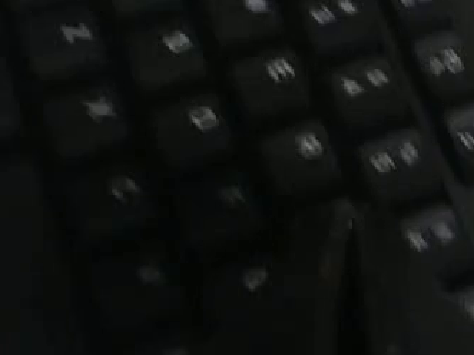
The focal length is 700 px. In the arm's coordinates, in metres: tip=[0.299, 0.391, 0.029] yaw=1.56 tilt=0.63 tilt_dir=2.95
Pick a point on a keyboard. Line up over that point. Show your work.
Keyboard: at (186, 25)
Where the gripper would land: (331, 293)
Error right in the picture ~ -0.032 m
Error up in the picture ~ 0.056 m
Picture right, in the arm's axes = (cos(yaw), sin(yaw)) = (cos(1.56), sin(1.56)) = (0.011, 1.000)
Picture up, in the arm's axes = (-sin(yaw), cos(yaw)) = (-1.000, 0.011)
Move = error right * picture right + error up * picture up = -0.032 * (0.011, 1.000) + 0.056 * (-1.000, 0.011) = (-0.056, -0.031) m
Goal = tip + move = (0.299, 0.391) + (-0.056, -0.031) = (0.243, 0.360) m
Length of the move = sqrt((-0.056)**2 + (-0.031)**2) = 0.064 m
Lined up already (within 0.02 m)? 0.064 >= 0.02, so no
